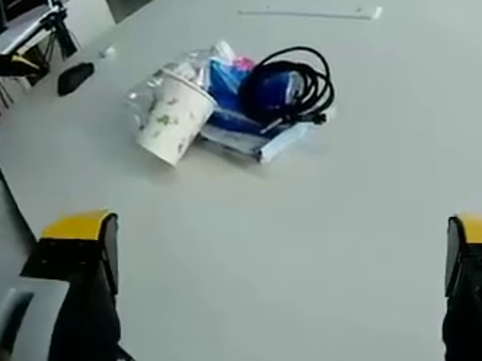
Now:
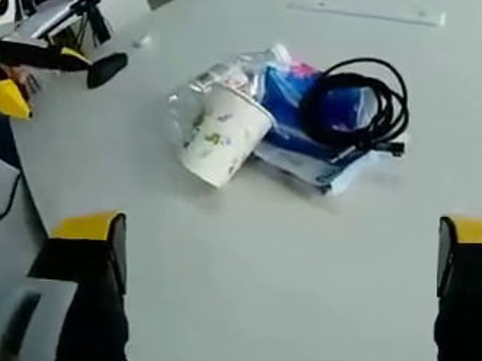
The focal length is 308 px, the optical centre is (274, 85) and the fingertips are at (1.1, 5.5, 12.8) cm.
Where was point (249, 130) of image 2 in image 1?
[194, 112]
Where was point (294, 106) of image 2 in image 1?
[235, 93]
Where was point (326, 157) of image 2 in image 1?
[259, 131]
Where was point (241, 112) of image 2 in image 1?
[186, 97]
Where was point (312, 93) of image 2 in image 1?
[249, 81]
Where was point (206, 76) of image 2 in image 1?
[160, 72]
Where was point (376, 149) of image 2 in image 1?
[302, 121]
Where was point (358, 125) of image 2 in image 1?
[286, 102]
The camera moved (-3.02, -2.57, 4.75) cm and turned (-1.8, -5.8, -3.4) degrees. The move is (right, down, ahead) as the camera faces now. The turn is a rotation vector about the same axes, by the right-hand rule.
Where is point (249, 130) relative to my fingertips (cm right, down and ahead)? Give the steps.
In image 1: (194, 112)
Lens distortion: small
Without the rotation = (194, 112) rotated by (1.8, 5.8, 3.4) degrees = (226, 98)
Parallax in y = 98 - 130 = -32 px
Pixels from centre = 98 - 85 = 13 px
Depth = (focal length · move down - pixels from centre · move ahead) / parallax = (308 · (-2.57) - 13 · 4.75) / (-32) = (-791.56 - 61.75) / (-32) = -853.31 / (-32) = 26.7 cm
Right of the camera = (x - centre x) · depth / focal length = (249 - 274) · 26.7 / 308 = -2.2 cm
Down from the camera = (y - centre y) · depth / focal length = (130 - 85) · 26.7 / 308 = 3.9 cm
Offset = (right, down, depth) - fingertips = (-2.2, 3.9, 26.7) - (1.1, 5.5, 12.8) = (-3.3, -1.6, 13.9) cm
If I closed now, would that point be between the fingertips? no
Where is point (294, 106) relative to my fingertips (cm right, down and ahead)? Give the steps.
In image 1: (235, 93)
Lens distortion: small
Without the rotation = (235, 93) rotated by (1.8, 5.8, 3.4) degrees = (266, 82)
Parallax in x = 266 - 294 = -28 px
Pixels from centre = 266 - 274 = -8 px
Depth = (focal length · move right - pixels from centre · move ahead) / parallax = (308 · (-3.02) - (-8) · 4.75) / (-28) = (-930.16 - (-38)) / (-28) = -892.16 / (-28) = 31.9 cm
Right of the camera = (x - centre x) · depth / focal length = (294 - 274) · 31.9 / 308 = 2.1 cm
Down from the camera = (y - centre y) · depth / focal length = (106 - 85) · 31.9 / 308 = 2.2 cm
Offset = (right, down, depth) - fingertips = (2.1, 2.2, 31.9) - (1.1, 5.5, 12.8) = (1.0, -3.3, 19.1) cm
If I closed now, would that point be between the fingertips? no
